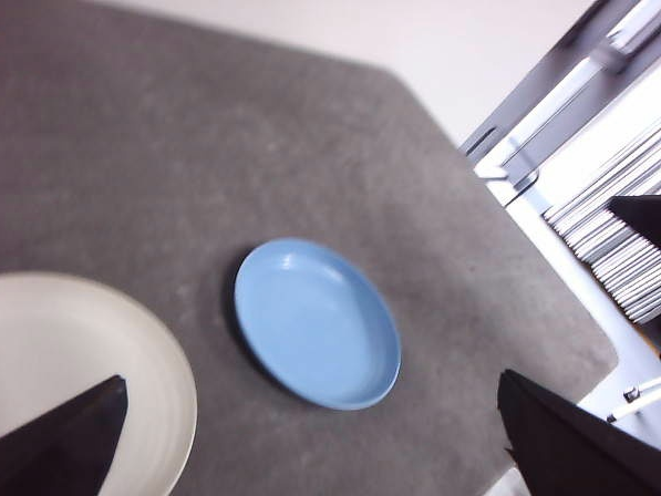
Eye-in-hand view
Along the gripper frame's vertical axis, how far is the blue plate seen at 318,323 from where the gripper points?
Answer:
For the arm to point straight at the blue plate seen at 318,323, its up/down shift in the end effector's frame is 17.4 cm down.
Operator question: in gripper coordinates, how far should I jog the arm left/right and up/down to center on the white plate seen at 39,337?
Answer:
The alignment correction needed for the white plate seen at 39,337 in the gripper frame is 20.7 cm left and 11.1 cm down.
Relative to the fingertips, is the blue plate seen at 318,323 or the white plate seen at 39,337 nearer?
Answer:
If you compare the blue plate seen at 318,323 and the white plate seen at 39,337, the one nearest the gripper jaws is the white plate.
